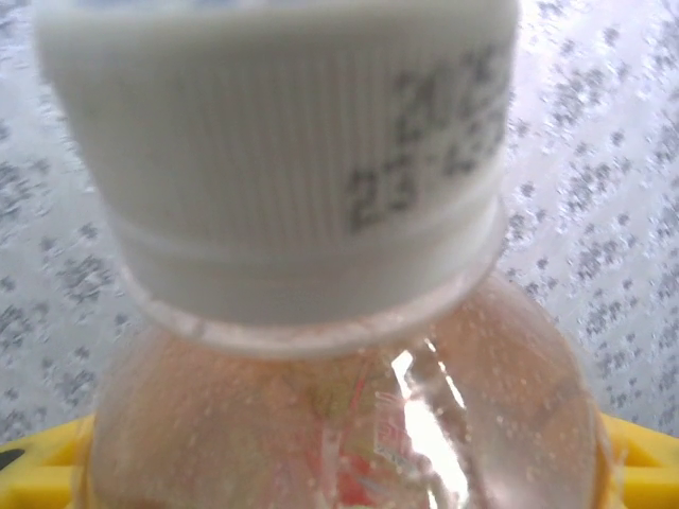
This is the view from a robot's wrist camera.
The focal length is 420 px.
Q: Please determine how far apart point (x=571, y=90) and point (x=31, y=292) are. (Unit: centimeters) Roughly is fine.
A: About 48cm.
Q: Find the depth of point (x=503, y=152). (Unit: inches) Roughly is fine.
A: I'd estimate 14in.
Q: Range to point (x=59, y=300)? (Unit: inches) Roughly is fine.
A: It's roughly 14in from the lens.
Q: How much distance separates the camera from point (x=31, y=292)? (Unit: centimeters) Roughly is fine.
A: Point (x=31, y=292) sits about 35cm away.
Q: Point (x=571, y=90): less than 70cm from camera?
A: Yep.
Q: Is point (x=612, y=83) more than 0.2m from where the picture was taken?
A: Yep.
